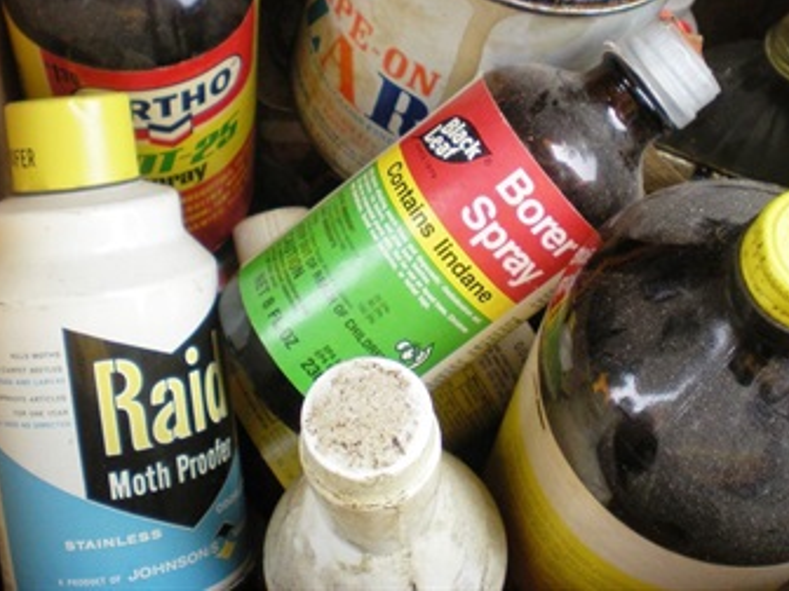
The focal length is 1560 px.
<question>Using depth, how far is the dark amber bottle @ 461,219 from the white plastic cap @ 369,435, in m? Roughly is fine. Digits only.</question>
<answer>0.10</answer>
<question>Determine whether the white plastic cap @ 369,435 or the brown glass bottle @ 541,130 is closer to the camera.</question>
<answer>white plastic cap</answer>
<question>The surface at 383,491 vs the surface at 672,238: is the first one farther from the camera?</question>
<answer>No</answer>
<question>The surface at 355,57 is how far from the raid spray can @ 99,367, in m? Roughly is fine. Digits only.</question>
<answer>0.14</answer>
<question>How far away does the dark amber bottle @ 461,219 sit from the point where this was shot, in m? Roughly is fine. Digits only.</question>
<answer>0.45</answer>
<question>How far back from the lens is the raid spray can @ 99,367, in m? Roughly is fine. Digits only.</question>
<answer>0.44</answer>
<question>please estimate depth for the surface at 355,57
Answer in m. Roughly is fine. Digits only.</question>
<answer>0.51</answer>
